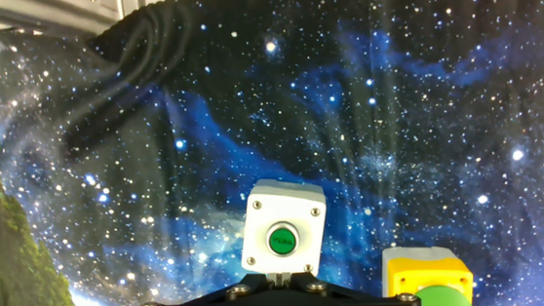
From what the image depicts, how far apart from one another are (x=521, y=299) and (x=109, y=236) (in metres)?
0.443

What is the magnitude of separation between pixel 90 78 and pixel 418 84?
32.4cm

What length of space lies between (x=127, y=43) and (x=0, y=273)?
0.302 meters

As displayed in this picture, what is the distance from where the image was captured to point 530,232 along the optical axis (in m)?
0.443

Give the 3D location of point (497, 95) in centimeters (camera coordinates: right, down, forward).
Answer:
(22.0, -5.5, 42.8)

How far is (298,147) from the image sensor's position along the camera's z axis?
450mm

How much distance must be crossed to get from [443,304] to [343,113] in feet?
0.651

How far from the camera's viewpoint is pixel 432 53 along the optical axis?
0.428 m

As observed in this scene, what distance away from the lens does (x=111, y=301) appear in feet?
1.617

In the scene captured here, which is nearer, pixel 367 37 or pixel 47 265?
pixel 367 37

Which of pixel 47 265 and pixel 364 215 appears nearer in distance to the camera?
pixel 364 215

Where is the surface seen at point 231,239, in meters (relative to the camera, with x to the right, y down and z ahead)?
(-0.043, 0.093, 0.471)

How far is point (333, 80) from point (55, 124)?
0.946 ft

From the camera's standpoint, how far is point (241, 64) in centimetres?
44.4

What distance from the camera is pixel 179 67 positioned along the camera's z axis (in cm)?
44.6

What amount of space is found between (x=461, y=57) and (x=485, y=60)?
0.023 meters

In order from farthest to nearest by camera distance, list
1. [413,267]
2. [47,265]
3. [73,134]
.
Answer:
[47,265], [73,134], [413,267]

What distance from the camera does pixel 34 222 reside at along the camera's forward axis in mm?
486

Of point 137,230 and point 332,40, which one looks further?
point 137,230

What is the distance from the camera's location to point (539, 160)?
0.432m

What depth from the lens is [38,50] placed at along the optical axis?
1.469ft

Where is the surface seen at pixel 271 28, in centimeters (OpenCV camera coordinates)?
(0.0, -12.2, 43.6)

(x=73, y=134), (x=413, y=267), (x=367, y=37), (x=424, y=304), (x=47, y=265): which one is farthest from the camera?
(x=47, y=265)
